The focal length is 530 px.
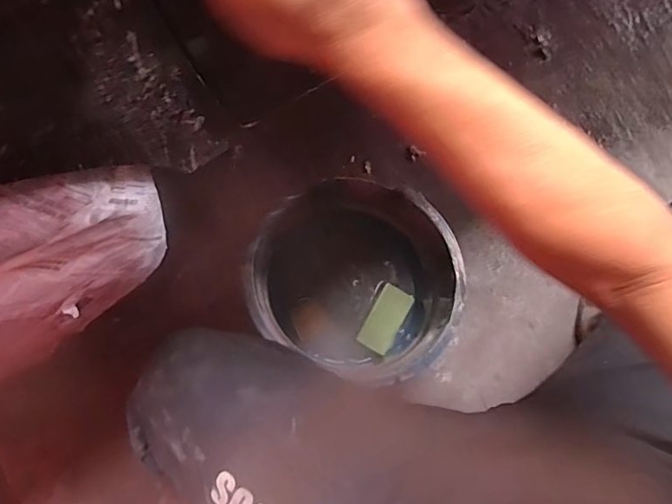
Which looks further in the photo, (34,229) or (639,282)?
(34,229)

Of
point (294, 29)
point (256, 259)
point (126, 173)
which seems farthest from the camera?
point (256, 259)

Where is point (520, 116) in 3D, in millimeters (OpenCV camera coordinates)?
(110, -82, 313)

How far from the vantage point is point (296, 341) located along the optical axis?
0.77 meters

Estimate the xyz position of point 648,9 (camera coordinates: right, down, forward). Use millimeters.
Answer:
(624, -487, 1034)

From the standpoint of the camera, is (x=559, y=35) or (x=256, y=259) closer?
(x=256, y=259)

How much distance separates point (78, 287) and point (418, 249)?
0.47 meters

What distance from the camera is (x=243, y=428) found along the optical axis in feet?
1.64

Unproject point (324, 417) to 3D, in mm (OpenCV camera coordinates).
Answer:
(-12, 158, 512)

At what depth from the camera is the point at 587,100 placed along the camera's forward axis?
984mm

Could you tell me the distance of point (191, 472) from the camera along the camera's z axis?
0.50m

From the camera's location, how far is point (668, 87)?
0.99 m

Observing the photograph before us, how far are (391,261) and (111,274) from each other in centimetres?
39.5

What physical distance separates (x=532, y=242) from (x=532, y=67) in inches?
31.44

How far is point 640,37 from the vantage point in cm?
102.3

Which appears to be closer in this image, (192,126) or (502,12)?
(192,126)

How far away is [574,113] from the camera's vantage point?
0.99 meters

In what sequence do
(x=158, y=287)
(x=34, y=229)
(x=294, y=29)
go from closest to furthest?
1. (x=294, y=29)
2. (x=34, y=229)
3. (x=158, y=287)

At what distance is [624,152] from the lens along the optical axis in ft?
3.16

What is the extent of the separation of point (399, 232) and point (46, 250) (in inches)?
18.46

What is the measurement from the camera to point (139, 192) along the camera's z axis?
0.57 m

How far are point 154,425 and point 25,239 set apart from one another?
0.21 meters

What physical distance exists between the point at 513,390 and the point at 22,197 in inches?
29.49
